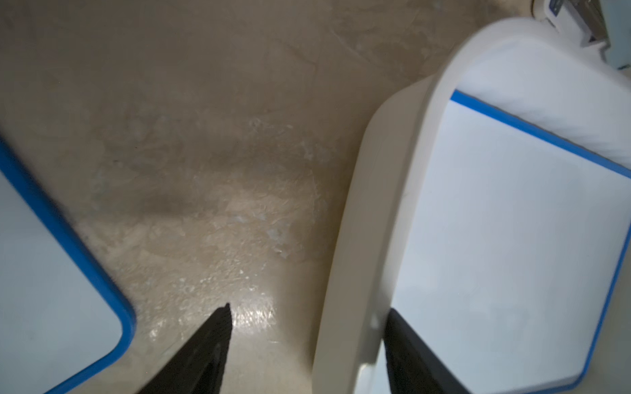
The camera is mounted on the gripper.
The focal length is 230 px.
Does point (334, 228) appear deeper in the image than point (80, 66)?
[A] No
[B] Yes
B

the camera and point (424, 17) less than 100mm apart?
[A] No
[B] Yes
A

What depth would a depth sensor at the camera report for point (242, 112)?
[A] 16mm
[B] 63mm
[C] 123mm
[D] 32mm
C

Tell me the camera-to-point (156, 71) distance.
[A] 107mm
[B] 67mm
A

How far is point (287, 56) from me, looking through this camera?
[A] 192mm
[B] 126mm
B

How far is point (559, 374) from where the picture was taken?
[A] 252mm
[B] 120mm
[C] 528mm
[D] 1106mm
A

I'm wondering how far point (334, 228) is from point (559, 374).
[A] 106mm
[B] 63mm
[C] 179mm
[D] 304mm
D

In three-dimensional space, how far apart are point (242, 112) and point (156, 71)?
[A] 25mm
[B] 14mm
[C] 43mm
C

